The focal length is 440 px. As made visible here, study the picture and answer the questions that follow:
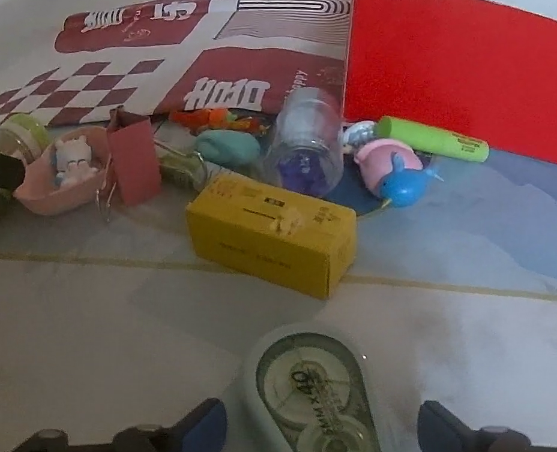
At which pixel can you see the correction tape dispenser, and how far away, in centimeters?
(326, 435), 13.9 centimeters

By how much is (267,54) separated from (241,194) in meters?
0.244

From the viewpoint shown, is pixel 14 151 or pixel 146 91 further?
pixel 146 91

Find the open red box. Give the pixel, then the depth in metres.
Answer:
[515,81], 0.253 metres

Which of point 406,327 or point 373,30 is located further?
point 373,30

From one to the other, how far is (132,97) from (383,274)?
26.7cm

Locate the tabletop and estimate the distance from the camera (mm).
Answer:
[544,350], 174 mm

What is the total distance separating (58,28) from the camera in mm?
549

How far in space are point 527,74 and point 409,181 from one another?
12.2 centimetres

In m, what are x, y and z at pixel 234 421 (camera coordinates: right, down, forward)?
(-0.018, 0.073, 0.157)

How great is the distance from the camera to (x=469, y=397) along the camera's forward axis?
0.160m

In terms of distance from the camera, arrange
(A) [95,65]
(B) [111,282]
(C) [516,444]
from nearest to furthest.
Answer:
(C) [516,444] → (B) [111,282] → (A) [95,65]

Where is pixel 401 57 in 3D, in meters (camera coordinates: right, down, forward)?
(0.075, -0.111, 0.267)

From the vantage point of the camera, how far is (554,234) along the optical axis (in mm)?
232

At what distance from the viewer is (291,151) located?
248 millimetres

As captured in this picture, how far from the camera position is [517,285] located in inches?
8.05

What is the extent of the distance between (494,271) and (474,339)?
0.048 m

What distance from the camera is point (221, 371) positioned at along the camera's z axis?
0.174m

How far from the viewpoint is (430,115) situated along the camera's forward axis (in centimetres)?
29.2

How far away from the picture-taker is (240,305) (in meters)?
0.198
